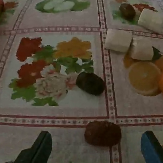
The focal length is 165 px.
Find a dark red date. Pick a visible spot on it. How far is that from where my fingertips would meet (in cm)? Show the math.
Where the fingertips would meet: at (95, 133), depth ≈ 13.1 cm
Dark red date: at (102, 133), depth ≈ 12.6 cm
Ahead = object depth - fingertip depth = 12.6 - 13.1 = -0.5 cm
Right of the fingertips ≈ 0.6 cm
Down from the fingertips ≈ -0.1 cm
Total distance = √(ahead² + right² + down²) = √((-0.5)² + 0.6² + (-0.1)²) = 0.8 cm
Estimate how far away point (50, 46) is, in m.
0.18
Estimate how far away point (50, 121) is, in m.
0.14
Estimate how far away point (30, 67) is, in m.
0.16
